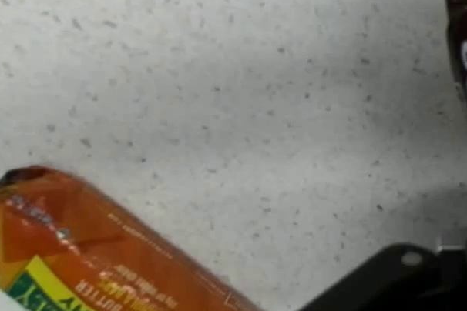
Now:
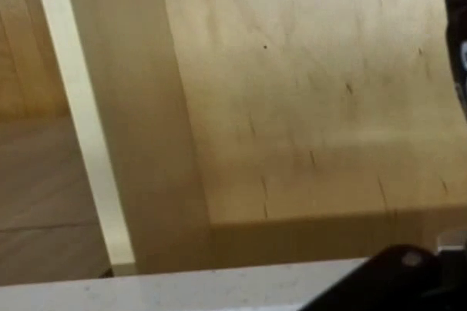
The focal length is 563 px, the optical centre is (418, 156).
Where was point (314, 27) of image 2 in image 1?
out of view
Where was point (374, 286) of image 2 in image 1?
on the gripper
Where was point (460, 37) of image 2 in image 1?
on the gripper
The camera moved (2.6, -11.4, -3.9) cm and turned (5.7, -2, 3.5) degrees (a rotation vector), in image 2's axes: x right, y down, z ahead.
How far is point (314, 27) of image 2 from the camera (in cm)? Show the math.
Same point in image 1: out of view, so can't triangulate
Depth by eye: about 33.6 cm
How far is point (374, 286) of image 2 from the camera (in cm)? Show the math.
Same point in image 1: it moves with the camera, so can't triangulate
Depth by eye: about 11.2 cm
